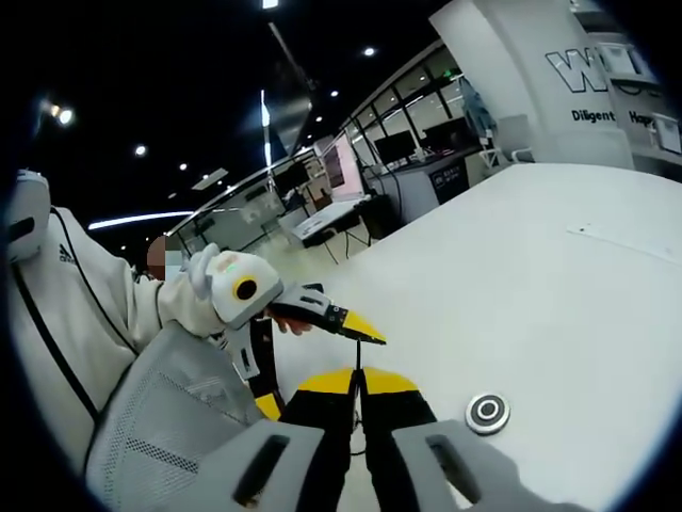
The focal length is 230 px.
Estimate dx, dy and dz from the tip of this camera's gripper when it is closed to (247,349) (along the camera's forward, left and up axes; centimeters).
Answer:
(7.4, 10.9, -2.7)

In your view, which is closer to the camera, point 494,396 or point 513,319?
point 494,396

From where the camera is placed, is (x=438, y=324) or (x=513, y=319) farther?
(x=438, y=324)

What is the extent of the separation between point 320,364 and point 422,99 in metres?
4.210

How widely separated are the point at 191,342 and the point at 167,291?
0.083 metres

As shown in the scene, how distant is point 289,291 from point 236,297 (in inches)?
2.66

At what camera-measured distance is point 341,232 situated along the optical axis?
3.892 meters

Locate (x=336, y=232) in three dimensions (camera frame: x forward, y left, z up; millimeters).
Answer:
(3940, 269, 527)

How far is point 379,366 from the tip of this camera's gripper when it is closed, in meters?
0.158

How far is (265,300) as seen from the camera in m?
0.224

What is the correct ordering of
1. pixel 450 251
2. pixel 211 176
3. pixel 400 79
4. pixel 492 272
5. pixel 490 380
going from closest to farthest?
pixel 490 380, pixel 492 272, pixel 450 251, pixel 400 79, pixel 211 176

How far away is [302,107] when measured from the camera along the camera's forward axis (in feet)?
1.650

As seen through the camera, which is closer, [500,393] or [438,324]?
[500,393]

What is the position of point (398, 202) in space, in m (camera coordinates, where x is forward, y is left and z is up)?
(2.510, -0.537, 0.691)

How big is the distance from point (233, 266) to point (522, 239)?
1.503 feet

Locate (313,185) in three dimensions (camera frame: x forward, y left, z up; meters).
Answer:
(4.211, 0.740, 1.509)

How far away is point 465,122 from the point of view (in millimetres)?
2186

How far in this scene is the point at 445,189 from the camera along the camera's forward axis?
6.694 ft

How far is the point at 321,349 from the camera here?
0.344 metres

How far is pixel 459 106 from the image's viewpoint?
2.534 m

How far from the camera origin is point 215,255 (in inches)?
8.11

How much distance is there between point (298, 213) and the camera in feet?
13.121

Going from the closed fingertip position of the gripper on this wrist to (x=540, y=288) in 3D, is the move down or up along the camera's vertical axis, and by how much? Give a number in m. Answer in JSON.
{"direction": "up", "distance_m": 0.025}

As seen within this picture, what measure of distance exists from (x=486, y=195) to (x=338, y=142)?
531 millimetres

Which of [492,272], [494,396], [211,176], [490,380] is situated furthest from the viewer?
[211,176]

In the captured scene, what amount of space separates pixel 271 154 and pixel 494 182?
520.9 centimetres

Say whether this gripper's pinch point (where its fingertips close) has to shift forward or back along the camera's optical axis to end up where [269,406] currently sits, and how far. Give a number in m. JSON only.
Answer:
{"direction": "forward", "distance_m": 0.039}
